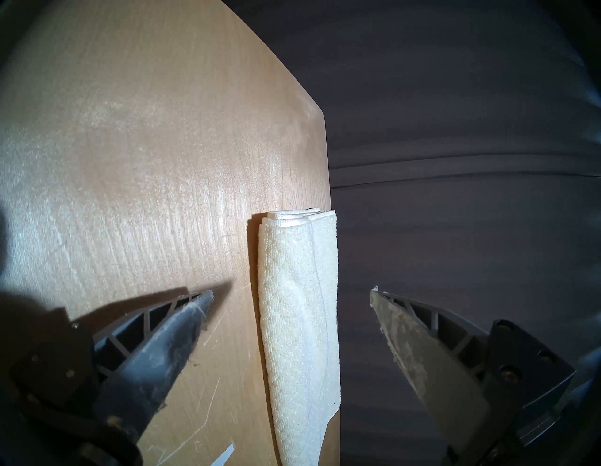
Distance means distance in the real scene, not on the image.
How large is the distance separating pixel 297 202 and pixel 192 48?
192 mm

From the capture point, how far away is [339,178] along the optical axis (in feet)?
3.127

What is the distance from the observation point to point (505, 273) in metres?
0.744

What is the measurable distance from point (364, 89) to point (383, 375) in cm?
122.7

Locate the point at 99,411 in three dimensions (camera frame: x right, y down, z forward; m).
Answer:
(-0.047, 0.043, 0.040)

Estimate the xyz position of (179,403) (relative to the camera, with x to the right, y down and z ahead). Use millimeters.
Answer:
(-68, 100, 115)

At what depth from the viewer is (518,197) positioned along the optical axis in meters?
0.708

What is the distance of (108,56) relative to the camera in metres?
0.082

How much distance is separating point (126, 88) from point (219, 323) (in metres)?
0.149

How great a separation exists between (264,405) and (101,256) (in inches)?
7.78

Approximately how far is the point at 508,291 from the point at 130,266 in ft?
3.675

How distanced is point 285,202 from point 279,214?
7.2 centimetres

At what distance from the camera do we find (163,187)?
11.7 centimetres

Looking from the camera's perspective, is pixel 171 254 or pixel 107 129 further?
pixel 171 254

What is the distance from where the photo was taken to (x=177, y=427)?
110 millimetres

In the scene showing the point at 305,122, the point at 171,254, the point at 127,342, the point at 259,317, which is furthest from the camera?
the point at 305,122

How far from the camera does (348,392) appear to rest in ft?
3.360

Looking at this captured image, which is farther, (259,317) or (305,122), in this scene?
(305,122)

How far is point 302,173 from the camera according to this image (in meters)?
0.304

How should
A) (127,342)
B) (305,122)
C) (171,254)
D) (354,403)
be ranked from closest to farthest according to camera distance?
(127,342) < (171,254) < (305,122) < (354,403)

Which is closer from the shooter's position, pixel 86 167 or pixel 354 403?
pixel 86 167

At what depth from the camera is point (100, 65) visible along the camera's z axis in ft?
0.260

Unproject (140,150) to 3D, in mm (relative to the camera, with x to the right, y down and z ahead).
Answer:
(-78, -40, 105)
